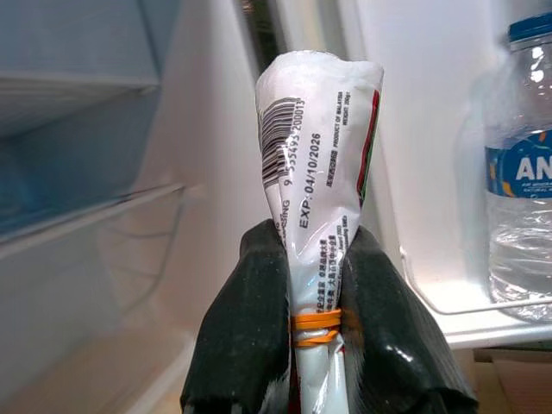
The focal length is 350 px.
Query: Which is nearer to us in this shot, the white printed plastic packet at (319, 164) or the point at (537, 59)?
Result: The white printed plastic packet at (319, 164).
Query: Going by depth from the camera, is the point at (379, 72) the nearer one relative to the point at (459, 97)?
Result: Yes.
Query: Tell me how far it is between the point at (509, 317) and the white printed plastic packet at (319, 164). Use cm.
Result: 26.1 centimetres.
